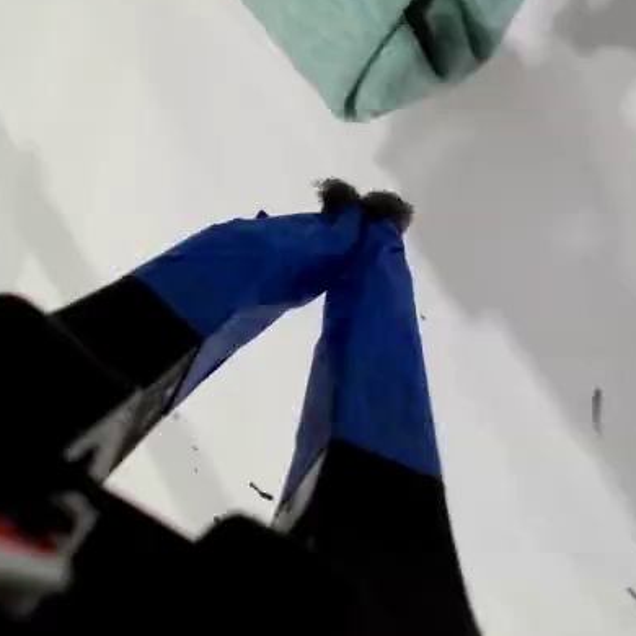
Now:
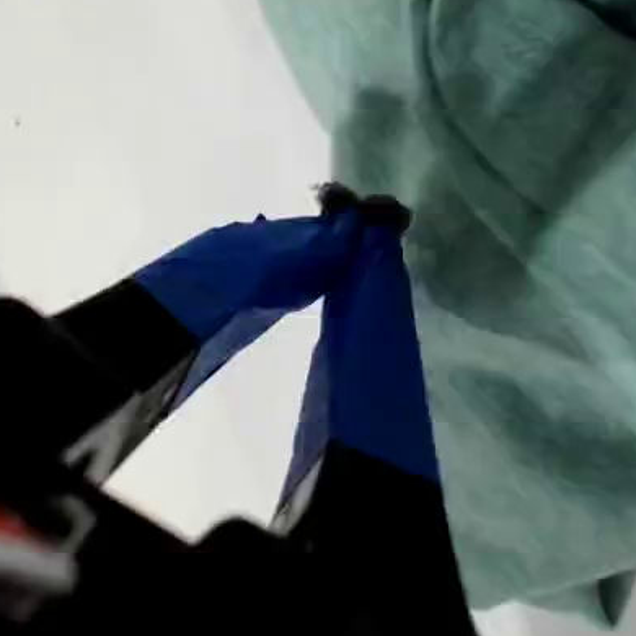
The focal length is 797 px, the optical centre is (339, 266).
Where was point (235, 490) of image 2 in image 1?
[207, 190]
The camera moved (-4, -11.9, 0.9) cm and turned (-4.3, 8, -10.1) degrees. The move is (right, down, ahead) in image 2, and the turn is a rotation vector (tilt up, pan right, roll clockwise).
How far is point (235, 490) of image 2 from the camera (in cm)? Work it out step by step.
Same point in image 1: (207, 190)
Lens distortion: small
Corrected for the turn = (207, 190) rotated by (4.3, -8, 10.1) degrees = (109, 93)
Disparity in y = 93 - 490 = -397 px
Pixels from centre = 93 - 266 = -173 px
Depth = (focal length × move down - pixels from centre × move ahead) / disparity = (797 × (-11.9) - (-173) × 0.9) / (-397) = (-9484.3 - (-155.7)) / (-397) = -9328.6 / (-397) = 23.5 cm
